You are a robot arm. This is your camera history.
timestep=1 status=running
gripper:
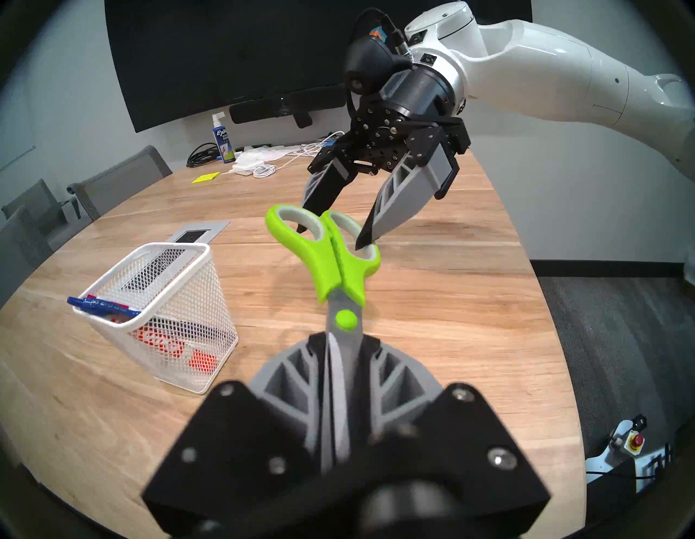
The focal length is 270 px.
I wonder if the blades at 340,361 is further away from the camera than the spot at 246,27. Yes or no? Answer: No.
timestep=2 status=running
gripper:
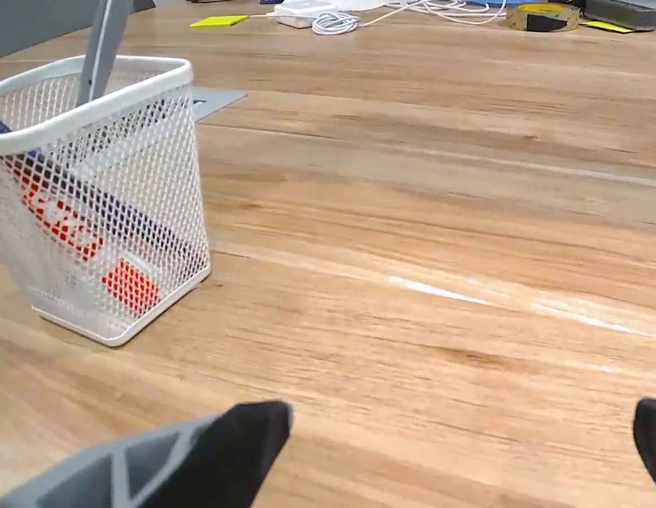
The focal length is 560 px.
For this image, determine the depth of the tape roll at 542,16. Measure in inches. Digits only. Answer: 29.4
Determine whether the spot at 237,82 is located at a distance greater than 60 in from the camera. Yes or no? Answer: No.
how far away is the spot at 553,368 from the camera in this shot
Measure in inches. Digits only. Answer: 8.6
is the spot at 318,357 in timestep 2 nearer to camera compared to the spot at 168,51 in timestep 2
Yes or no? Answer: Yes.
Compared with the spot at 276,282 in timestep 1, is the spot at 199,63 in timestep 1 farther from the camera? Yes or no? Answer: Yes.
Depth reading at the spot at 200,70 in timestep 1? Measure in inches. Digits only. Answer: 34.6
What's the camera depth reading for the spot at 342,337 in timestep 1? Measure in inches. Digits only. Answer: 4.2
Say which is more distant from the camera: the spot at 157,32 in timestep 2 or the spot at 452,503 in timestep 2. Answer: spot at 157,32 in timestep 2
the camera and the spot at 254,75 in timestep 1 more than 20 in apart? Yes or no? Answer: Yes.
